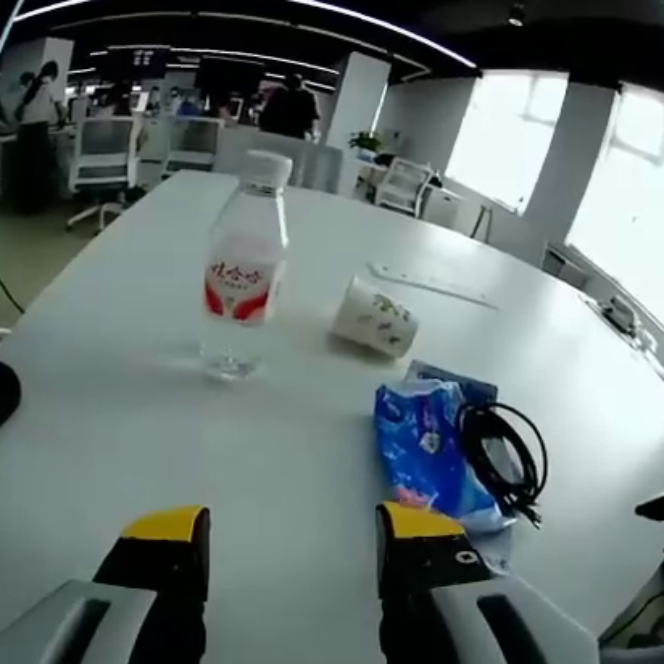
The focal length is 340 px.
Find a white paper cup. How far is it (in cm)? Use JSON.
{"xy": [371, 318], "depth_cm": 31.6}
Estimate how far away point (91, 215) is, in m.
2.333
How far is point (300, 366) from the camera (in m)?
0.307
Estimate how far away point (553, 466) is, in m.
0.273
